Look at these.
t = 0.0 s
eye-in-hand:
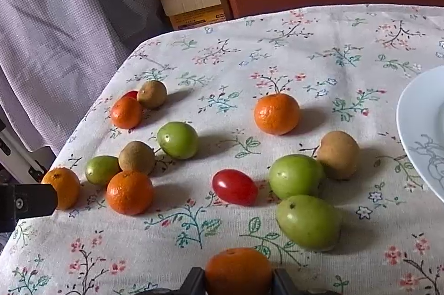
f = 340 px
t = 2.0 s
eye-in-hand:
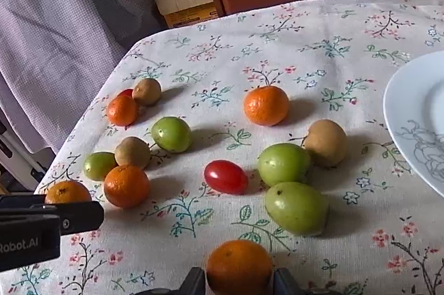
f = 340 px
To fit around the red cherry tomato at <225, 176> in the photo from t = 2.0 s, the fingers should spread 0.02 m.
